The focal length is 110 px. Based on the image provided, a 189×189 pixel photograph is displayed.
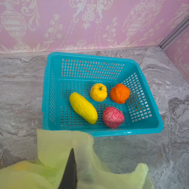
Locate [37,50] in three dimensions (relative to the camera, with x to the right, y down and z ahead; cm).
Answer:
(-27.0, -19.4, 46.2)

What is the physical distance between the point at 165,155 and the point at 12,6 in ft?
2.35

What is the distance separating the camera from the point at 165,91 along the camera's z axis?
1.971ft

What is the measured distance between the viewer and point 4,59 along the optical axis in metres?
0.38

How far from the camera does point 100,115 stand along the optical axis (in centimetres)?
41.7

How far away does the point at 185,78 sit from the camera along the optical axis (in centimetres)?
70.3

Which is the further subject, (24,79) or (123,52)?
(123,52)

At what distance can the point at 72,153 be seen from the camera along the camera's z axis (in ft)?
0.25

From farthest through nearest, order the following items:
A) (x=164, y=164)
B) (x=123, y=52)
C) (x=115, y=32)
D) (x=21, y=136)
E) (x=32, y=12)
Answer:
(x=123, y=52), (x=115, y=32), (x=164, y=164), (x=32, y=12), (x=21, y=136)

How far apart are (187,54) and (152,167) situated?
2.162ft

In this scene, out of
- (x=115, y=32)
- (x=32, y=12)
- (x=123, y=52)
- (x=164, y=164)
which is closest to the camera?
(x=32, y=12)

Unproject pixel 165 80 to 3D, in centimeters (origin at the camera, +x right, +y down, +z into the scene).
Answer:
(37.2, -6.9, 63.9)

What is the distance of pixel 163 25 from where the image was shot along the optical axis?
659mm

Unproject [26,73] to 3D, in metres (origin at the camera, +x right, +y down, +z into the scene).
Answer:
(-0.274, -0.079, 0.386)

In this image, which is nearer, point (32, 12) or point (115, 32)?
point (32, 12)

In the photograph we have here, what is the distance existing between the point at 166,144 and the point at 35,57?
2.054ft

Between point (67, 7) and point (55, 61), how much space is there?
0.19m

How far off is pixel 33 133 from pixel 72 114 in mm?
141

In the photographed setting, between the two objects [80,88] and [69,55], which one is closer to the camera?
[69,55]

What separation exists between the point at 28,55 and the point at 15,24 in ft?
0.37

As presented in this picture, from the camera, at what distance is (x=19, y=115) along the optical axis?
0.32 meters

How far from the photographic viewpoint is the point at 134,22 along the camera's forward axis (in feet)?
1.81

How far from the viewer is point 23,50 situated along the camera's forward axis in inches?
16.98
